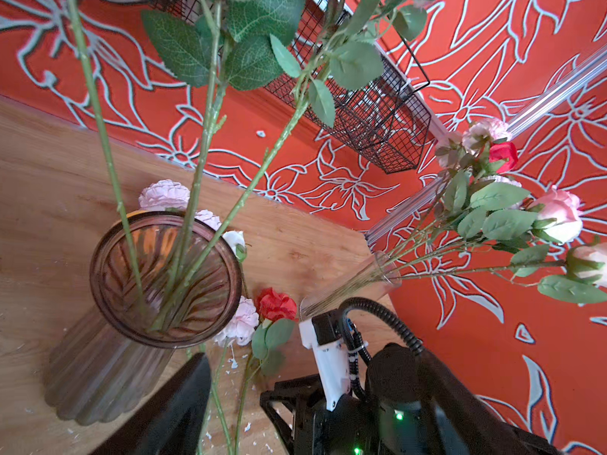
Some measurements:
Which of these two is further from the camera: the vase seen at (162, 279), the surface at (556, 374)? The surface at (556, 374).
Is the surface at (96, 366) in front of the surface at (503, 200), as seen from the camera? Yes.
Which one is closer up, the surface at (578, 405) or the surface at (97, 260)? The surface at (97, 260).
Can you measure the vase seen at (162, 279) to the surface at (503, 200)? [m] Approximately 0.439m.
How far is the surface at (405, 351) from me, looking through this camera? [m] Approximately 0.243m.
how far is it the surface at (97, 260) to the surface at (96, 366)
[m] Approximately 0.107m.
Less than 0.2m between the lens and the surface at (453, 441)? Yes.
From the surface at (405, 351), how far is the surface at (453, 441)? [m] Approximately 0.181m.
